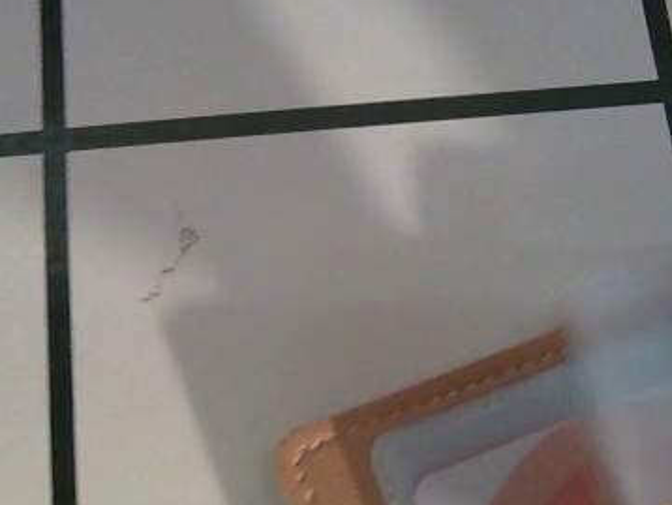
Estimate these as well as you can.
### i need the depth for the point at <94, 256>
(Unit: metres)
From the viewpoint of this photo, the point at <94, 256> is 0.111 m away.

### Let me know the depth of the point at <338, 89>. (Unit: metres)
Measured from the camera, the point at <338, 89> is 0.121 m away.

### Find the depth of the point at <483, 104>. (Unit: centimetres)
From the lens, the point at <483, 104> is about 12.2 cm away.

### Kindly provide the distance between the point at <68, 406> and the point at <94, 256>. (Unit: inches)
The distance of the point at <68, 406> from the point at <94, 256> is about 0.9 in.

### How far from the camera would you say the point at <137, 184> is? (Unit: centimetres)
The point at <137, 184> is at a depth of 11.4 cm.

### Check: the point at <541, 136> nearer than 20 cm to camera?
yes

